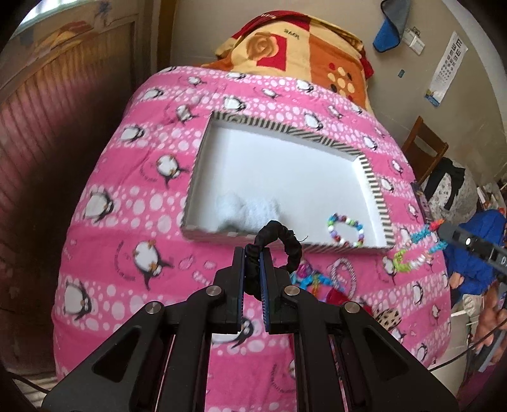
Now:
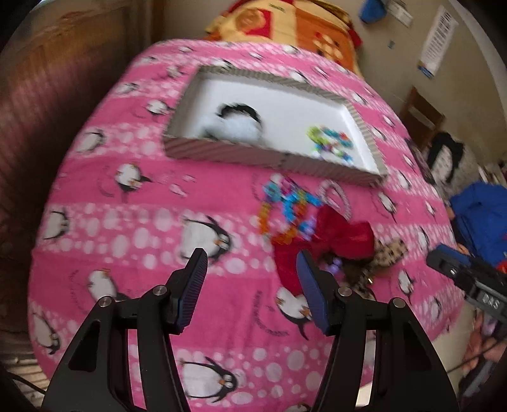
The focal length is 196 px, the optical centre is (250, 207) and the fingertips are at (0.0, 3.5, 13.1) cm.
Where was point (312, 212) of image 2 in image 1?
[323, 292]
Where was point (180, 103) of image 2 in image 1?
[194, 167]
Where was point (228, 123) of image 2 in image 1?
[248, 209]
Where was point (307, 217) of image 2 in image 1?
[318, 297]
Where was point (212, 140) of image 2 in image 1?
[233, 234]
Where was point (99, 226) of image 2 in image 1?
[125, 311]
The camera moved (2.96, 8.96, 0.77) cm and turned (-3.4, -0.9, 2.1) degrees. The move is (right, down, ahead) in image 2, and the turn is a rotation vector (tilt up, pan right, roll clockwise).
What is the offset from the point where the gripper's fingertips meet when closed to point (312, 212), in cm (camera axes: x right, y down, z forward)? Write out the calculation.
Match in image 1: (323, 292)
Lens distortion: too large to triangulate
Depth: about 22.9 cm
Right of the camera: about 7.5 cm
Down from the camera: about 0.6 cm
From the fingertips = (right, down, depth) - fingertips = (7.5, 0.6, 22.9) - (0.0, 3.5, 13.1) = (7.5, -2.9, 9.8) cm
Would the fingertips close on that exact spot? no
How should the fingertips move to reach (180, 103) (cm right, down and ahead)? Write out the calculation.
Match in image 1: (194, 167)
Lens distortion: too large to triangulate
Depth: about 23.8 cm
Right of the camera: about -10.1 cm
Down from the camera: about -14.9 cm
From the fingertips = (right, down, depth) - fingertips = (-10.1, -14.9, 23.8) - (0.0, 3.5, 13.1) = (-10.1, -18.4, 10.7) cm
Would the fingertips close on that exact spot? no
